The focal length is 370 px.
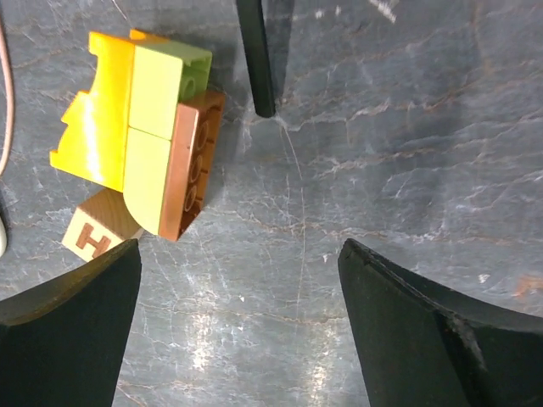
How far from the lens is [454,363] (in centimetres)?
7.2

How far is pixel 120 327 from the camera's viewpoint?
120 millimetres

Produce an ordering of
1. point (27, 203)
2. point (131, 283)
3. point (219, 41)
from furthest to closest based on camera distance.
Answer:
point (27, 203)
point (219, 41)
point (131, 283)

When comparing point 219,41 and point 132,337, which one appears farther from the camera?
point 132,337

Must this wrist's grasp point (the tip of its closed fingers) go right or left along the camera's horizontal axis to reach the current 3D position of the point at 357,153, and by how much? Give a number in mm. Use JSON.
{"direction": "right", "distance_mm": 51}

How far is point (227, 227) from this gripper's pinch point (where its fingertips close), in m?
0.047

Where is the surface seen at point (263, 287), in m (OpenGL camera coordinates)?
(-0.005, -0.048, -0.207)

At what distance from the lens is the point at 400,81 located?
14.8cm

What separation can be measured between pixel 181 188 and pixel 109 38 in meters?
0.063

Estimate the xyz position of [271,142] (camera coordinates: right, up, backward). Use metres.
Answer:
(0.000, 0.028, -0.169)

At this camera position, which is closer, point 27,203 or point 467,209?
point 467,209

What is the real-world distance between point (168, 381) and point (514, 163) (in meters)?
0.254

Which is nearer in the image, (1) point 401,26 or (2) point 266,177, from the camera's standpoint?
(1) point 401,26

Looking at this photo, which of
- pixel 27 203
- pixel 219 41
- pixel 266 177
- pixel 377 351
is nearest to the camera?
pixel 377 351

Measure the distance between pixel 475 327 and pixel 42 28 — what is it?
205mm

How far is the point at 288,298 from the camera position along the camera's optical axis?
20.7 centimetres

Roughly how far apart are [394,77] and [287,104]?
4.4 cm

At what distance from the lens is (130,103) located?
0.139 m

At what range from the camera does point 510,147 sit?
0.151 m

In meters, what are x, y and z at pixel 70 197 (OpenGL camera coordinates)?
(-0.119, 0.004, -0.208)

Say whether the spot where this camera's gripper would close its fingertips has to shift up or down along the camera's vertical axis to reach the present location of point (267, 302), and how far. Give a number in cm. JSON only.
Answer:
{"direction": "down", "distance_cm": 4.0}

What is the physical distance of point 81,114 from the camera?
0.146 meters

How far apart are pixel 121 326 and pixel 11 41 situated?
154mm

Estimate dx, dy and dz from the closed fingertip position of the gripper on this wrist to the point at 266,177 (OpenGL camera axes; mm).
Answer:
(11, 30, -29)

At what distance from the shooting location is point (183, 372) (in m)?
0.256

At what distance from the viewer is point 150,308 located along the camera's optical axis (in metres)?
0.234

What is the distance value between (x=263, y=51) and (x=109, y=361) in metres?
0.121
